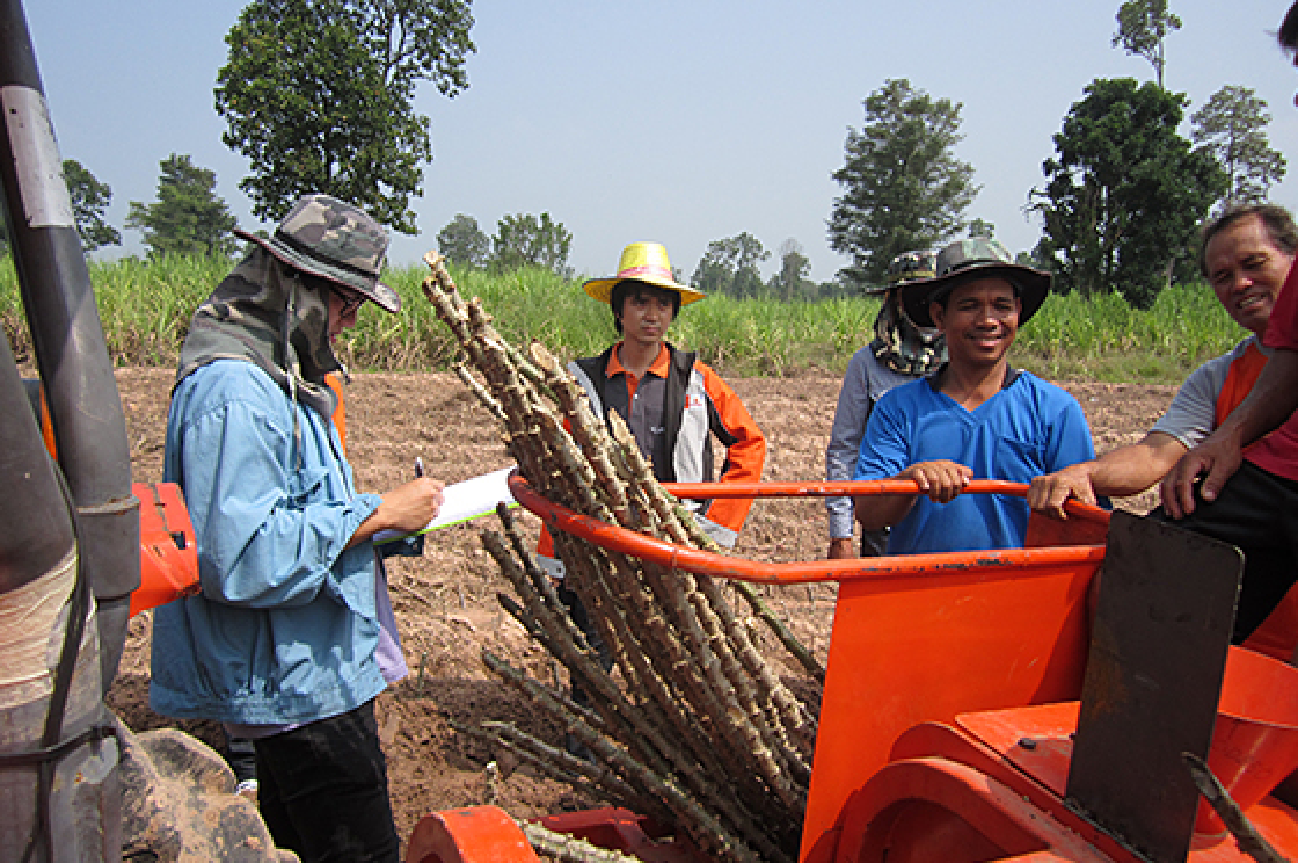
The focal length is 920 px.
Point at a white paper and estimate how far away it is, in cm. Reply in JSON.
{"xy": [464, 504], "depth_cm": 189.5}
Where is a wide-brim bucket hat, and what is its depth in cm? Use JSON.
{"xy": [332, 247], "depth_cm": 160.1}
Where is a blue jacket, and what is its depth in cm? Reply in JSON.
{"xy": [267, 560], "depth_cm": 143.3}
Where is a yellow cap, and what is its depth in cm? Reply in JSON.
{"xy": [645, 272], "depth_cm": 256.7}
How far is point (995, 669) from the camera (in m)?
1.293
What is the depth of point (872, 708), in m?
1.225
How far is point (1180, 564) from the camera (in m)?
0.916
